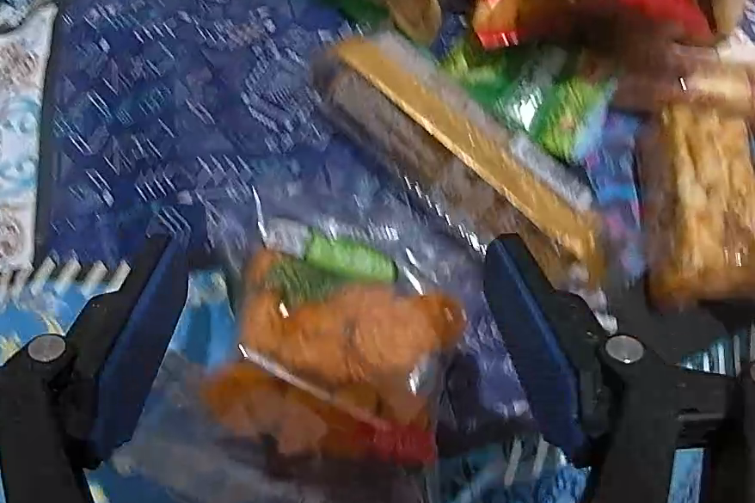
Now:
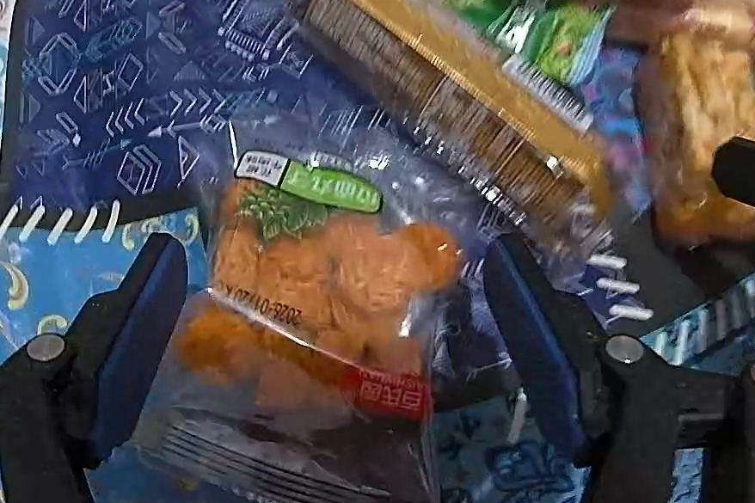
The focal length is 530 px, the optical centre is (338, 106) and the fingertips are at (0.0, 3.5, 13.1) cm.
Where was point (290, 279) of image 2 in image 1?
[311, 339]
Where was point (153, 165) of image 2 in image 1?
[182, 228]
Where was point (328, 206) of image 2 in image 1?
[347, 278]
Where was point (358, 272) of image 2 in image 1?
[372, 335]
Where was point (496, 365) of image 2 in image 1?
[495, 417]
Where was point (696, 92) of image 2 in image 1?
[692, 163]
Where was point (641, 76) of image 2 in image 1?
[642, 144]
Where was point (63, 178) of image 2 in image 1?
[95, 234]
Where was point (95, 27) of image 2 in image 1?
[126, 91]
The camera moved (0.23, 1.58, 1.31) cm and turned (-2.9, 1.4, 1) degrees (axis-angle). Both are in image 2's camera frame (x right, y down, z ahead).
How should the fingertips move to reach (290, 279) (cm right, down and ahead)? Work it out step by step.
Same point in image 1: (311, 339)
Lens distortion: too large to triangulate
Depth: about 12.5 cm
Right of the camera = (x - centre x) * depth / focal length = (290 - 338) * 12.5 / 530 = -1.1 cm
Down from the camera = (y - centre y) * depth / focal length = (279 - 106) * 12.5 / 530 = 4.1 cm
Offset = (right, down, depth) - fingertips = (-1.1, 4.1, 12.5) - (0.0, 3.5, 13.1) = (-1.1, 0.6, -0.6) cm
Between the fingers? yes
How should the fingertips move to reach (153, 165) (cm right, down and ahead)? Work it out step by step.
Same point in image 1: (182, 228)
Lens distortion: too large to triangulate
Depth: about 16.6 cm
Right of the camera: about -6.1 cm
Down from the camera: about 1.9 cm
Offset = (right, down, depth) - fingertips = (-6.1, 1.9, 16.6) - (0.0, 3.5, 13.1) = (-6.1, -1.6, 3.5) cm
Between the fingers? no
